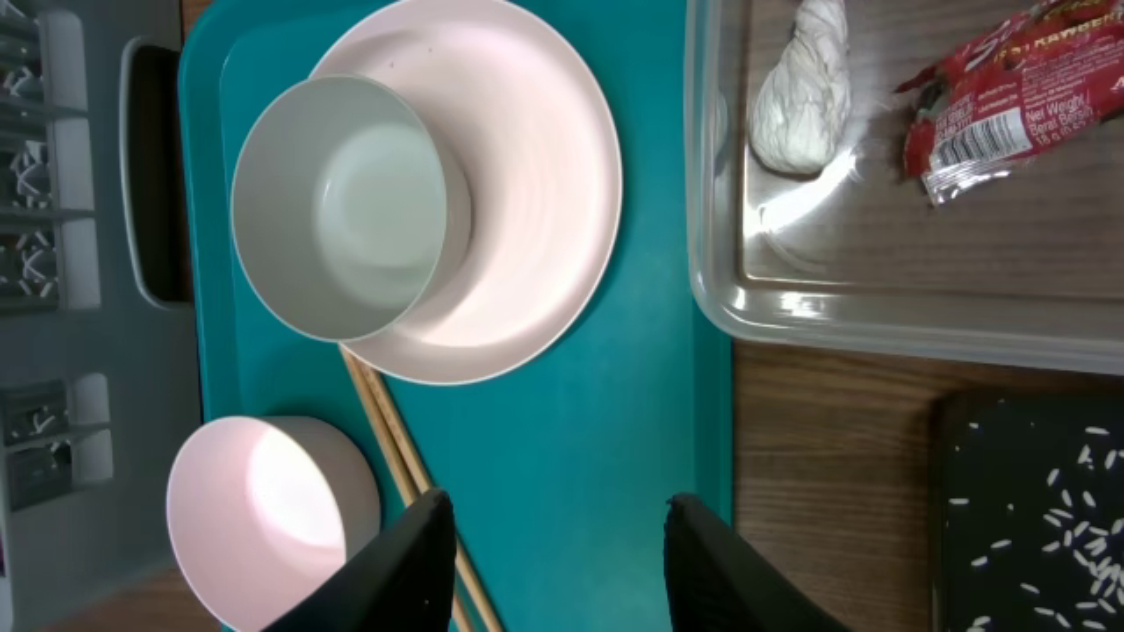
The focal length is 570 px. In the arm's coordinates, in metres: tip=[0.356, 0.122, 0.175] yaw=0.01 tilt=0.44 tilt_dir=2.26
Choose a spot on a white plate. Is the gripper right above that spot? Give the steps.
White plate: at (485, 71)
Going straight down, the gripper lands at: (669, 355)
Error right in the image ≈ -0.093 m
Error up in the image ≈ 0.137 m
Image right, in the arm's axes = (cos(yaw), sin(yaw)) = (cos(0.01), sin(0.01)) = (1.000, 0.010)
Image up, in the arm's axes = (-sin(yaw), cos(yaw)) = (-0.010, 1.000)
Move = error right × image right + error up × image up = -0.093 × (1.000, 0.010) + 0.137 × (-0.010, 1.000) = (-0.094, 0.136) m
Target = tip + move = (0.356, 0.122) + (-0.094, 0.136) = (0.262, 0.258) m
Distance to move = √((-0.094)² + 0.136²) = 0.165 m
Lined up (within 0.02 m)? 0.165 ≥ 0.02, so no
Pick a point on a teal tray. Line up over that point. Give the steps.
Teal tray: at (564, 446)
Going straight down, the gripper lands at: (669, 355)
Error right in the image ≈ -0.050 m
Error up in the image ≈ -0.049 m
Image right, in the arm's axes = (cos(yaw), sin(yaw)) = (cos(0.01), sin(0.01)) = (1.000, 0.010)
Image up, in the arm's axes = (-sin(yaw), cos(yaw)) = (-0.010, 1.000)
Move = error right × image right + error up × image up = -0.050 × (1.000, 0.010) + (-0.049) × (-0.010, 1.000) = (-0.050, -0.050) m
Target = tip + move = (0.356, 0.122) + (-0.050, -0.050) = (0.306, 0.072) m
Distance to move = √((-0.050)² + (-0.050)²) = 0.071 m
Lined up before moving (within 0.02 m)? 0.071 ≥ 0.02, so no
